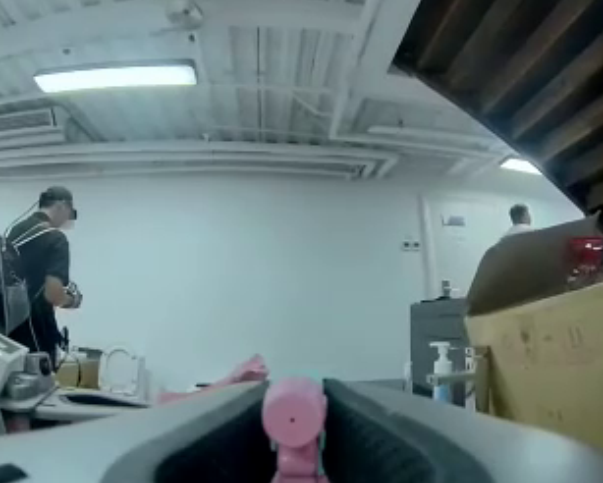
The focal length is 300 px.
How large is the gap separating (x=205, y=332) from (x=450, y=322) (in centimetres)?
208.3

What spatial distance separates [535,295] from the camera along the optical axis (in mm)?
735

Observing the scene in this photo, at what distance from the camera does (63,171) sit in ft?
8.72

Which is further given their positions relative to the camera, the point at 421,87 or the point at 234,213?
the point at 234,213

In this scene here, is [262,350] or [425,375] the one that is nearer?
[425,375]

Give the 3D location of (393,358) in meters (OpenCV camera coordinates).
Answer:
(0.876, 1.113, 2.654)

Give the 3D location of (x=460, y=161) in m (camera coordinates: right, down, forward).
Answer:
(1.722, -0.860, 2.934)

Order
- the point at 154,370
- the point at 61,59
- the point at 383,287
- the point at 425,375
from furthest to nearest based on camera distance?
1. the point at 383,287
2. the point at 154,370
3. the point at 61,59
4. the point at 425,375

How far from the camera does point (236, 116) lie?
2613 millimetres

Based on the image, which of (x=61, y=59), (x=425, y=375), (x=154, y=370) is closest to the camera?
(x=425, y=375)

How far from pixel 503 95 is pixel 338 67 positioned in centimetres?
118.8

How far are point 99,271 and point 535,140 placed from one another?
12.531ft

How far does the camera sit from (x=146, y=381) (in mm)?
2276

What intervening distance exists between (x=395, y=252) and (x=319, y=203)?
921mm

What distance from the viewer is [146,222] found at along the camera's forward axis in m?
2.69

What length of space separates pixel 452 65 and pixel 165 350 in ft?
10.45

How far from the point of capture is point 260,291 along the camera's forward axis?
8.755 ft

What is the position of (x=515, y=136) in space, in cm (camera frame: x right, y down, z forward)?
(149.3, -73.1, 174.6)

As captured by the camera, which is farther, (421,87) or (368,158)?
(368,158)

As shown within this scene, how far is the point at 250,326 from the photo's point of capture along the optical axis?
2582mm

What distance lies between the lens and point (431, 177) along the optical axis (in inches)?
125.72

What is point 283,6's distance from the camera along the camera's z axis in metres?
1.48

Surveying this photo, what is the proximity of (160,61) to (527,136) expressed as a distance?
2.48m
